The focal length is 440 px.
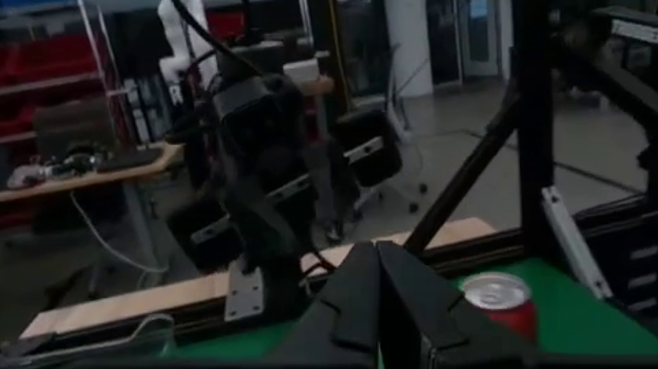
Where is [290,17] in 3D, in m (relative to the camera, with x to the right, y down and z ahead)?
(-0.365, -1.602, 4.238)

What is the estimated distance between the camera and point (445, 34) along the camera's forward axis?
500.9cm

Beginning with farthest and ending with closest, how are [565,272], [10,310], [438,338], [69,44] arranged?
1. [69,44]
2. [10,310]
3. [565,272]
4. [438,338]

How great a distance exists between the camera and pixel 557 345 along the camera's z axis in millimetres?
463

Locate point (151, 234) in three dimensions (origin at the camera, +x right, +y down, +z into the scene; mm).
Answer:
(-1075, 302, 2675)

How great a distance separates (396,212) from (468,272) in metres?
2.585

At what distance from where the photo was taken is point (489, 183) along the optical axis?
11.336 feet

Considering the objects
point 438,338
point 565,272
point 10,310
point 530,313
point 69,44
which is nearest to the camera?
point 438,338

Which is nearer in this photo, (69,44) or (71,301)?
(71,301)

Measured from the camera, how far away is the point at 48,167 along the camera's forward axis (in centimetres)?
224.2

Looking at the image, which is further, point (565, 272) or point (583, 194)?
point (583, 194)

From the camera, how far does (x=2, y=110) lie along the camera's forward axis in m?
3.167

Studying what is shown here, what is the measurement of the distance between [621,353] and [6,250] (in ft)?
13.534

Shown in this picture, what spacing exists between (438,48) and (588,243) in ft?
15.585

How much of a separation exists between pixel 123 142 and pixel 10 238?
1.396 metres

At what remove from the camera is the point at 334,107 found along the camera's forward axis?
3121 millimetres

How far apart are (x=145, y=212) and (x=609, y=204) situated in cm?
244.6

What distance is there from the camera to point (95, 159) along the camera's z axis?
2.351 m

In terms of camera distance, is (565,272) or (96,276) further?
(96,276)

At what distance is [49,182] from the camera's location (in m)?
2.187

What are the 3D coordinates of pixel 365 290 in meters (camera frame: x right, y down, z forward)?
(0.007, 0.019, 0.078)

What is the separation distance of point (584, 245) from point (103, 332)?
657 mm

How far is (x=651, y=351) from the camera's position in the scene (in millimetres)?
432
